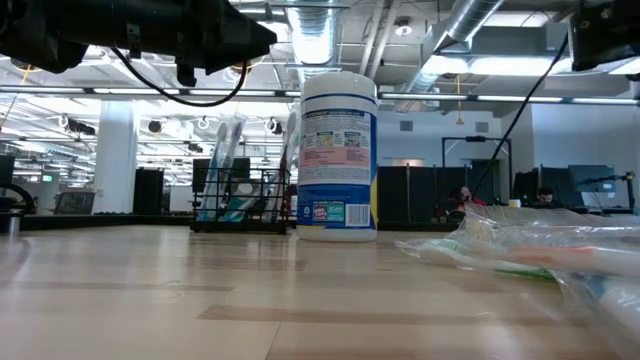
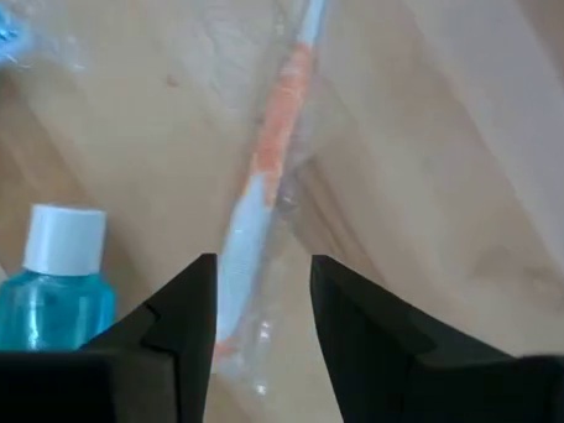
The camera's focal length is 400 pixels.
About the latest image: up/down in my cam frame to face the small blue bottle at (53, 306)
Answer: down
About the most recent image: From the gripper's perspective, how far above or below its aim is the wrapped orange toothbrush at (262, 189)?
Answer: up 0.3 inches
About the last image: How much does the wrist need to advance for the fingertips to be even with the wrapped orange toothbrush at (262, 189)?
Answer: about 1.7 inches
